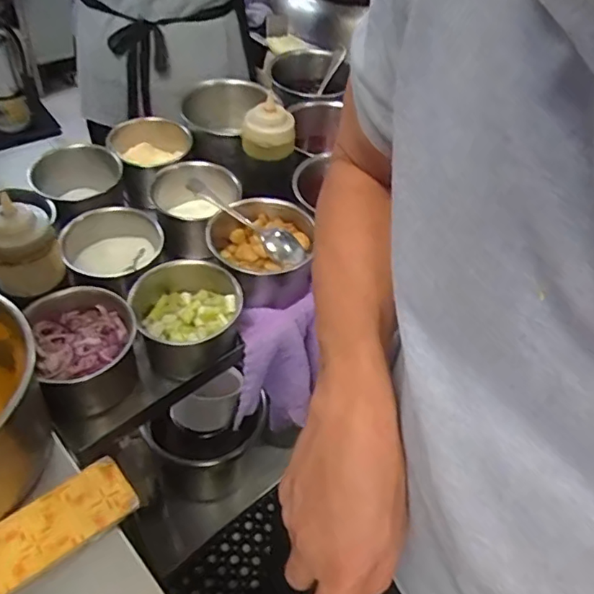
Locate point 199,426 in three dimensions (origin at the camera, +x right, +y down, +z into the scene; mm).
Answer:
(-176, 233, 1003)

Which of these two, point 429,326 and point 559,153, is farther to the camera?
point 429,326

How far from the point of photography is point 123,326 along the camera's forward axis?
613 millimetres

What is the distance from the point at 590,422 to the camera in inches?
8.24

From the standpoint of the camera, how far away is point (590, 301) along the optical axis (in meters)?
0.19

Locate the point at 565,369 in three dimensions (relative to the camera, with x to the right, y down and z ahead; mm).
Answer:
(101, 27, 210)

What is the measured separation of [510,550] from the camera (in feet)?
0.90

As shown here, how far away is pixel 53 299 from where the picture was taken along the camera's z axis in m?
0.60

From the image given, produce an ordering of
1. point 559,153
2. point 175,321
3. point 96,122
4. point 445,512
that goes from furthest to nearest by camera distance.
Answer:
point 96,122, point 175,321, point 445,512, point 559,153

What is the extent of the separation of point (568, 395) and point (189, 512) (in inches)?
39.63

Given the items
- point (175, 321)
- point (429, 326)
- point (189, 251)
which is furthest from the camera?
point (189, 251)

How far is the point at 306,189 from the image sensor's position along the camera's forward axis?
764 mm

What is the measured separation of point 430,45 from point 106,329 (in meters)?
0.48

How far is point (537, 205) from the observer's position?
0.666 feet

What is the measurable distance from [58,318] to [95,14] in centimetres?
58.1

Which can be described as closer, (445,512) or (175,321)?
(445,512)

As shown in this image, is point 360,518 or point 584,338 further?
point 360,518

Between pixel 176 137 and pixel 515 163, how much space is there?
76.9 cm

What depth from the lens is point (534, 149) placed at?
20.2cm

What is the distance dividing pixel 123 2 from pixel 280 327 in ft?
2.24

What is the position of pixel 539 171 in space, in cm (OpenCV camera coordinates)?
(8.8, -4.6, 20.1)

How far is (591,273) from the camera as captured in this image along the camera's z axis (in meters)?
0.19

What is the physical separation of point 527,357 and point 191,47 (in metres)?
0.97
